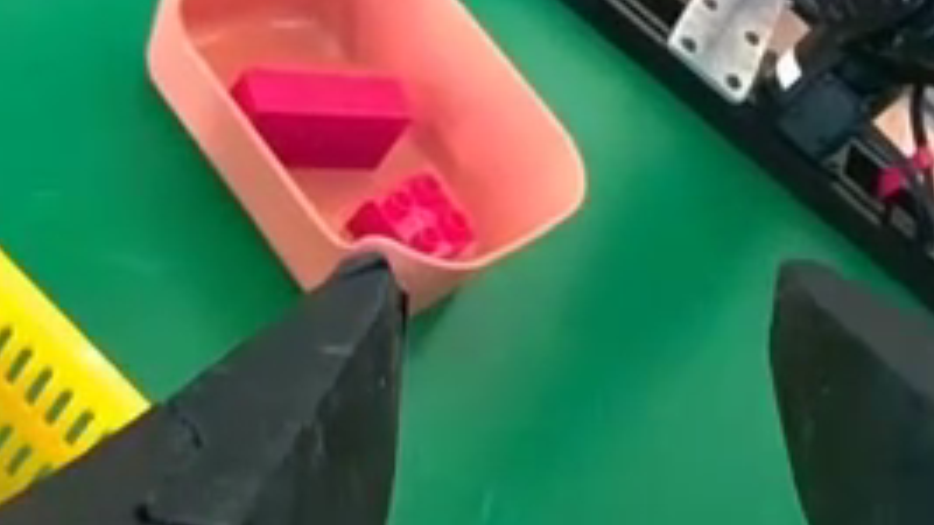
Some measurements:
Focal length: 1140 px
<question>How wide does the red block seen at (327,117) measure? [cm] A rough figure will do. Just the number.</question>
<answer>3</answer>
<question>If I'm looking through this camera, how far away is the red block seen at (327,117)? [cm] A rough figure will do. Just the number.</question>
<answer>40</answer>
